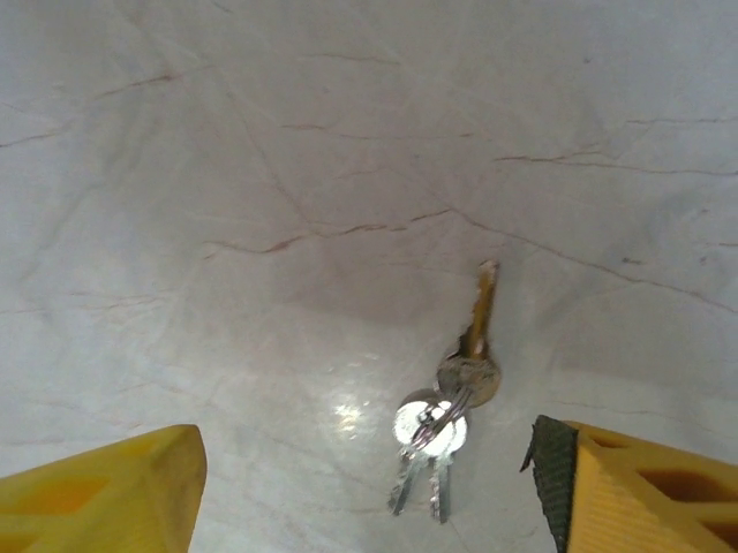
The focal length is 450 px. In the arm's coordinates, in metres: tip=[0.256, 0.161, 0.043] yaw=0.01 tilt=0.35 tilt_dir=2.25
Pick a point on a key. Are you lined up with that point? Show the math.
Key: pixel (469, 365)
Where the gripper would land: (396, 385)
Error right in the picture ≈ 0.019 m
Error up in the picture ≈ 0.008 m
Picture right, in the arm's axes = (cos(yaw), sin(yaw)) = (cos(0.01), sin(0.01)) = (1.000, 0.010)
Picture up, in the arm's axes = (-sin(yaw), cos(yaw)) = (-0.010, 1.000)
Move = error right × picture right + error up × picture up = 0.019 × (1.000, 0.010) + 0.008 × (-0.010, 1.000) = (0.019, 0.008) m
Goal = tip + move = (0.256, 0.161) + (0.019, 0.008) = (0.275, 0.169) m
Length of the move = √(0.019² + 0.008²) = 0.021 m
Lined up (within 0.02 m)? 0.021 ≥ 0.02, so no
